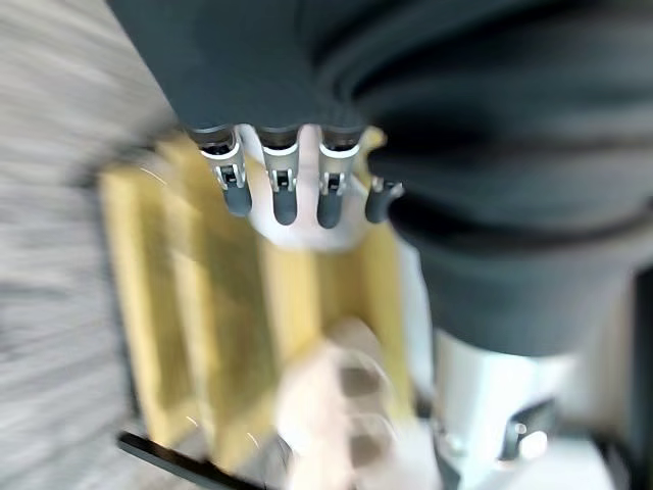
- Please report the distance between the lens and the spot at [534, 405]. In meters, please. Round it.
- ~0.06 meters
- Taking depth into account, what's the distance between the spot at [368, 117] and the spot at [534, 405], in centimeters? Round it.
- ~7 centimeters
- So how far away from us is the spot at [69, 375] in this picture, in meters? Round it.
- ~0.58 meters
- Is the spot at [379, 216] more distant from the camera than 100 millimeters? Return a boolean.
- true
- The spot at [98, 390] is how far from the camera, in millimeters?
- ~616 millimeters
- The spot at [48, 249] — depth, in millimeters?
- ~567 millimeters
